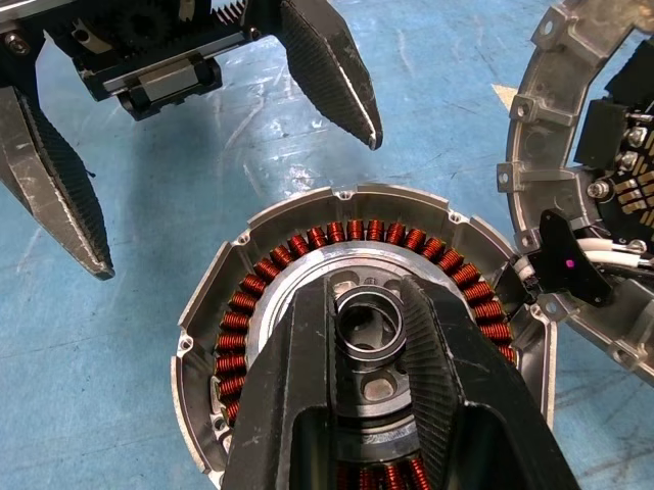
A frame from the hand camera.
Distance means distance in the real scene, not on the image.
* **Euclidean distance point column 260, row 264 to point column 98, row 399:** 7.4 cm
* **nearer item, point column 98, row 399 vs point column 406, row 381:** point column 406, row 381
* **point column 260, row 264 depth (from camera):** 12.0 cm
